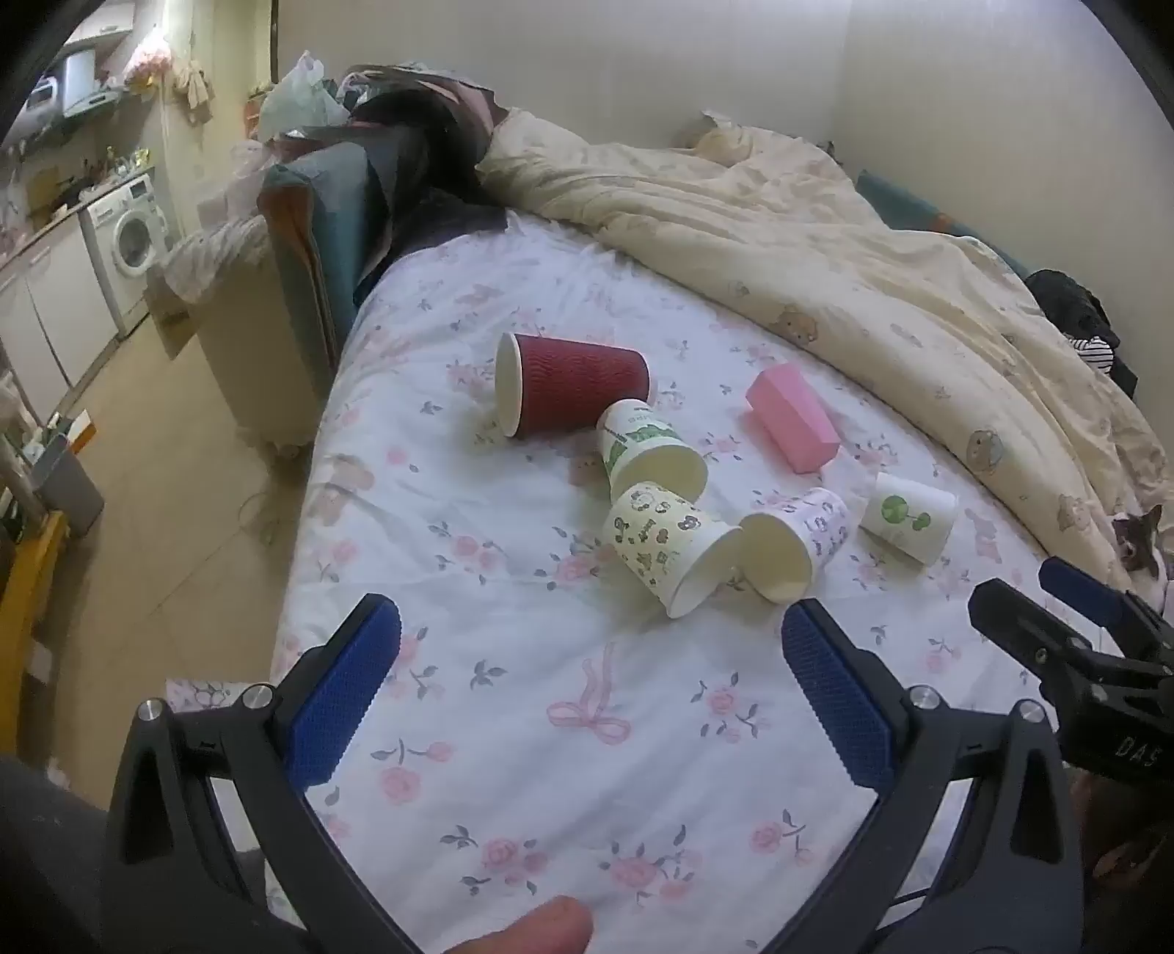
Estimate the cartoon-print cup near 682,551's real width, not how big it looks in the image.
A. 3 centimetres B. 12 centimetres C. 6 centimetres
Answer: C
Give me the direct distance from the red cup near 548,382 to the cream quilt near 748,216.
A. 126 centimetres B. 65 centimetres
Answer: B
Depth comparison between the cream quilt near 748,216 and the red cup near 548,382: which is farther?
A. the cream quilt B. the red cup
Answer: A
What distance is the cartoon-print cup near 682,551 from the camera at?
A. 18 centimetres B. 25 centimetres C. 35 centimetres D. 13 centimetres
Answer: B
